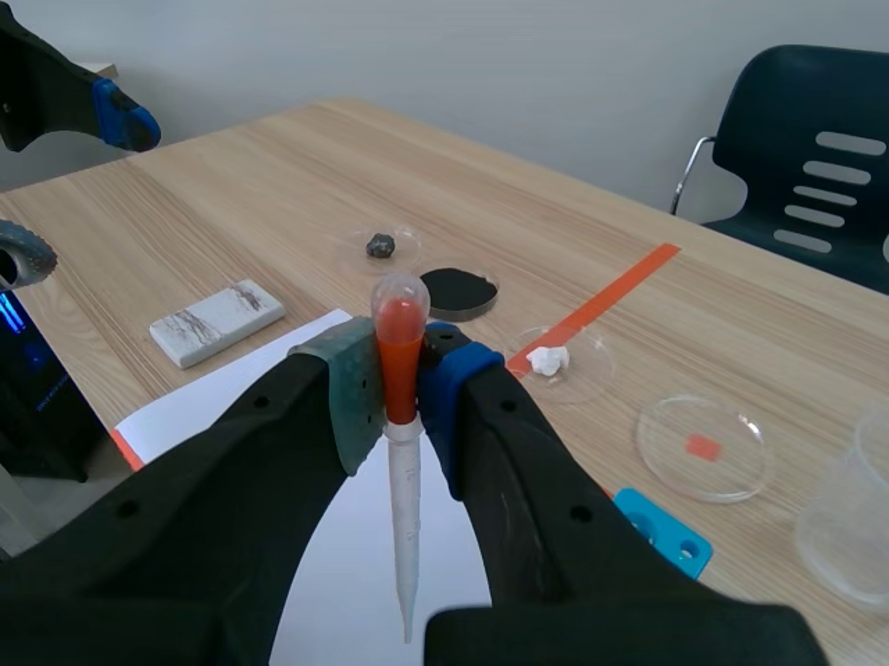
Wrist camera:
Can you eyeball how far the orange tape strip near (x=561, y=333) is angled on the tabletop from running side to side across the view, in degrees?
Around 44 deg

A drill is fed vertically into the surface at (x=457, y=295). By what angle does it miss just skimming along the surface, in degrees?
Around 88 deg

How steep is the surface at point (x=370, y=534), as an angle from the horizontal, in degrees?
Around 0 deg

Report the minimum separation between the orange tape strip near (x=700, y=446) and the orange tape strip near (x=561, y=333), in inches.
Around 5.1 inches

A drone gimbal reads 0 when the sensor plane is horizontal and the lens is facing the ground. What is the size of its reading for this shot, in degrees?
Around 49 deg

